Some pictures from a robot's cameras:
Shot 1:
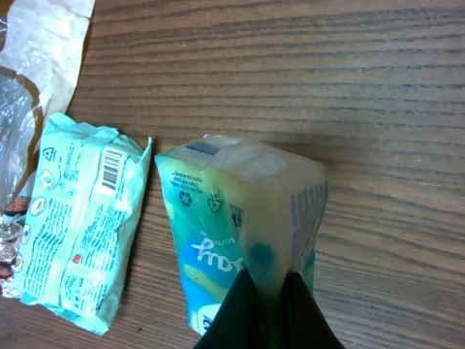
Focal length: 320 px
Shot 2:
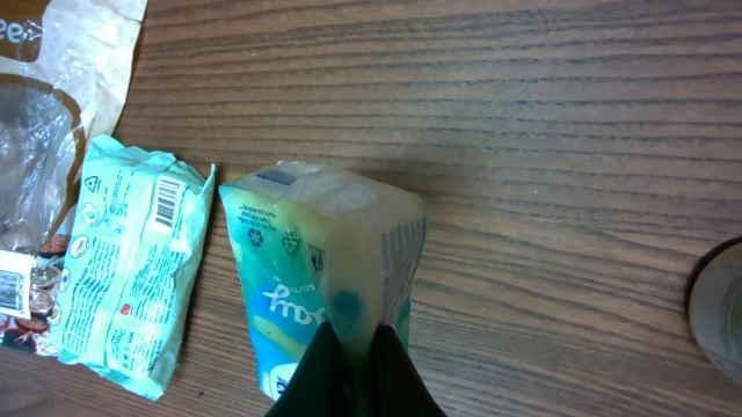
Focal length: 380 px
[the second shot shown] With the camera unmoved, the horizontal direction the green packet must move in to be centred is right.
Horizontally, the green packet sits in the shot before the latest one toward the left.
